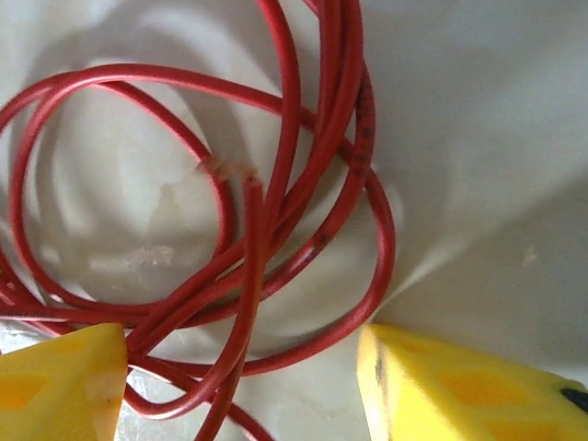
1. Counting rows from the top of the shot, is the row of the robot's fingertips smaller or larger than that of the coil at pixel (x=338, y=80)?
Larger.
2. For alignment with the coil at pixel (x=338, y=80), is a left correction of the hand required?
No.
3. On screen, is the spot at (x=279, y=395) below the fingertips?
Yes.
